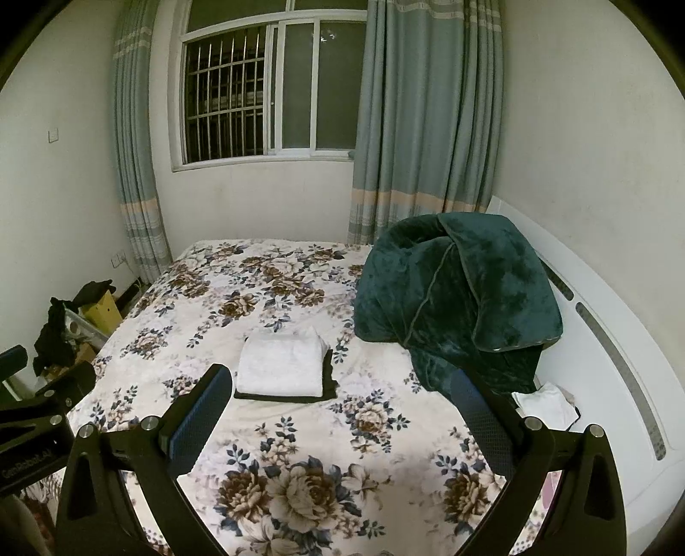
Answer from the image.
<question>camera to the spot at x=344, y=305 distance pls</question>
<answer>Roughly 113.3 cm from the viewpoint.</answer>
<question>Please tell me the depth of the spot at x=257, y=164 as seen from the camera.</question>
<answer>Its depth is about 158.6 cm.</answer>
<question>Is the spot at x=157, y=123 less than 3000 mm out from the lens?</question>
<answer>yep</answer>
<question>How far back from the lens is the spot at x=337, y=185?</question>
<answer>Its depth is about 163.4 cm.</answer>
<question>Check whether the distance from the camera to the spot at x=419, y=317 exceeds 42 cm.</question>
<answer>yep</answer>
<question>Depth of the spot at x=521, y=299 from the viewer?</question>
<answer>I'd say 79.0 cm.</answer>
